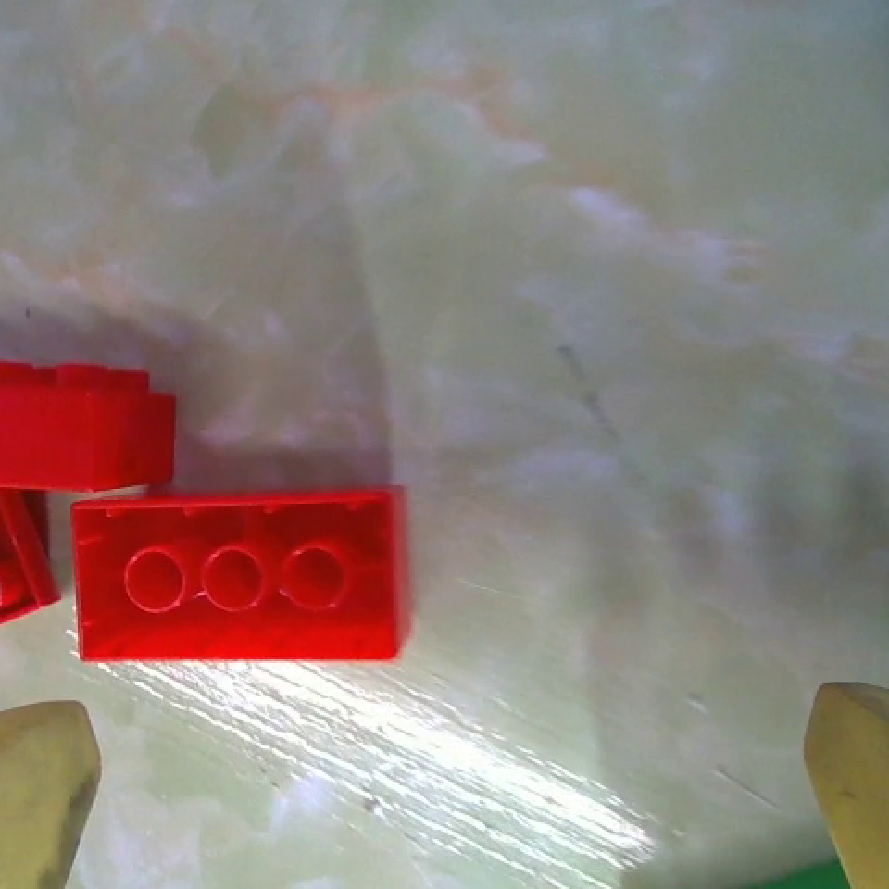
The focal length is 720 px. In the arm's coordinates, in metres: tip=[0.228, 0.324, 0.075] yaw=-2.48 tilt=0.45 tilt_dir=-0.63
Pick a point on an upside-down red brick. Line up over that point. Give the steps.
Upside-down red brick: pixel (237, 575)
Spot straight below the gripper: (487, 613)
Gap right in the image ≈ -0.046 m
Gap up in the image ≈ 0.012 m
Image right, in the arm's axes = (cos(yaw), sin(yaw)) = (cos(-2.48), sin(-2.48)) = (-0.789, -0.614)
Image up, in the arm's axes = (-sin(yaw), cos(yaw)) = (0.614, -0.789)
Move = gap right × image right + gap up × image up = -0.046 × (-0.789, -0.614) + 0.012 × (0.614, -0.789) = (0.044, 0.019) m
New position = tip + move = (0.228, 0.324) + (0.044, 0.019) = (0.272, 0.343) m
Distance to move = √(0.044² + 0.019²) = 0.048 m
Lined up before moving (within 0.02 m)? 0.048 ≥ 0.02, so no
